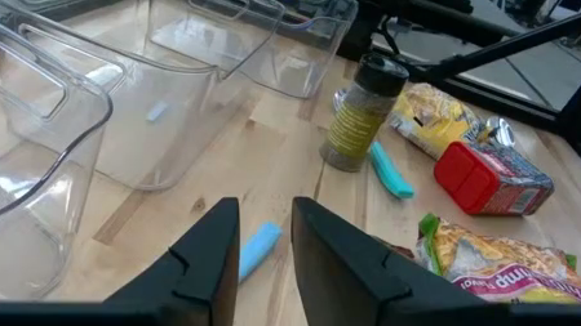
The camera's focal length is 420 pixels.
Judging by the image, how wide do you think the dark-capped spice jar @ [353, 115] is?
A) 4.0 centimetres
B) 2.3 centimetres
A) 4.0 centimetres
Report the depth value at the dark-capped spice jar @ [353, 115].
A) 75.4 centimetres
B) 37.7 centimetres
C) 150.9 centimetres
B) 37.7 centimetres
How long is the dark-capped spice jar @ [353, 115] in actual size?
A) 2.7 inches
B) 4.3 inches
B) 4.3 inches
